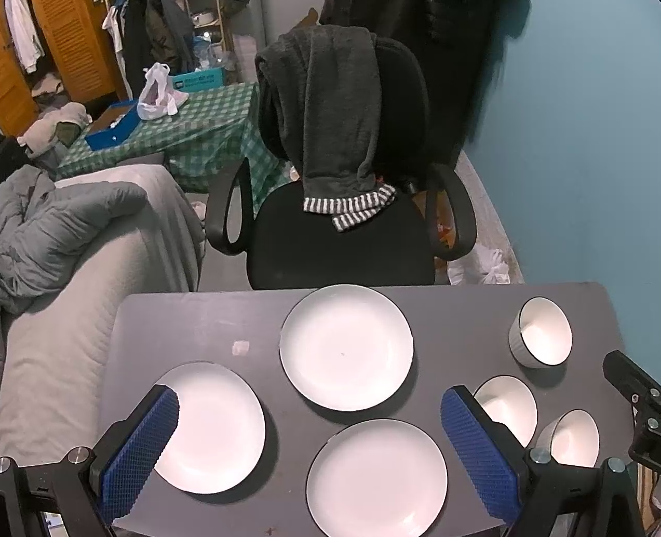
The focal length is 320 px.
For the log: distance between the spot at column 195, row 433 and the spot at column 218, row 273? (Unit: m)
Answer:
0.901 m
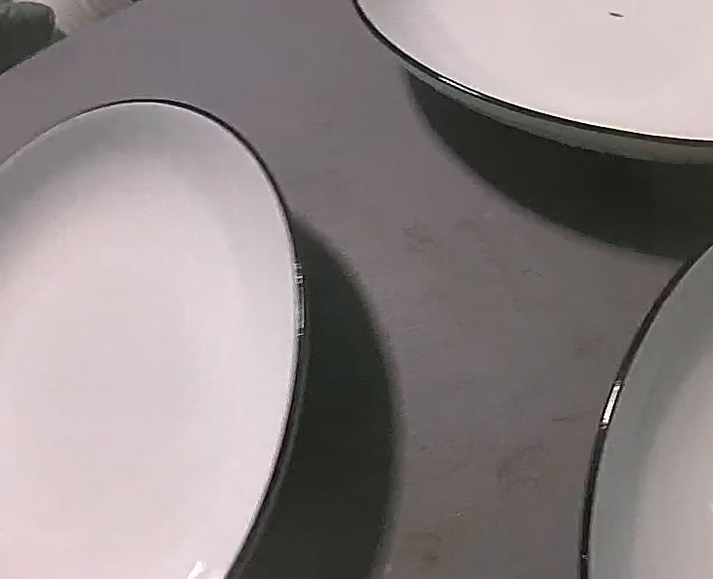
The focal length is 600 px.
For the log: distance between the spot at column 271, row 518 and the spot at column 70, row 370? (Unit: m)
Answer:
0.077 m
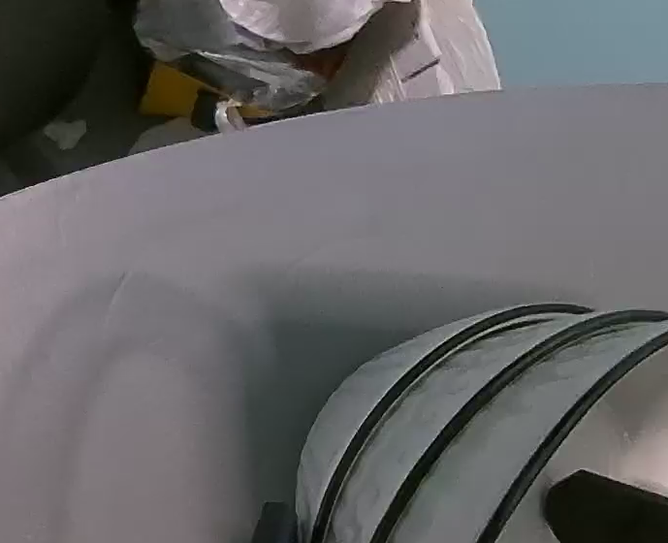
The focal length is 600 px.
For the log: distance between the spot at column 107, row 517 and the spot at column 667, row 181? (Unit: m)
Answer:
0.223 m
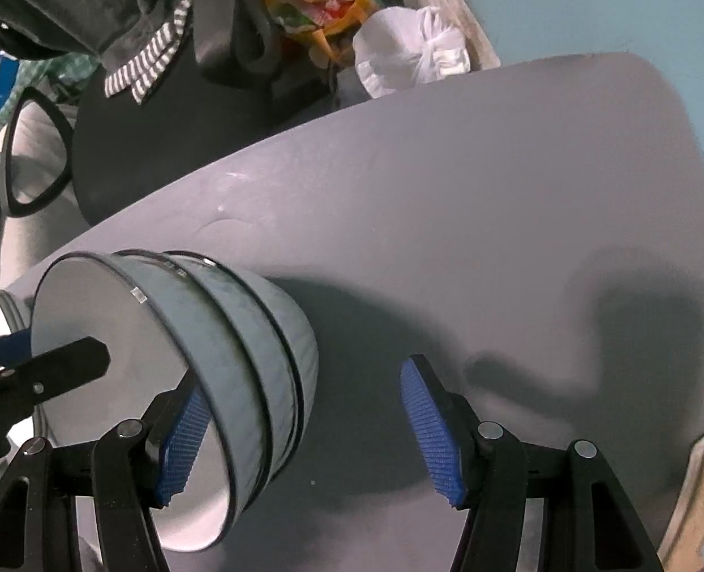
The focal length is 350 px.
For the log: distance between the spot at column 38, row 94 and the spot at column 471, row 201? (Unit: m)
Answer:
0.778 m
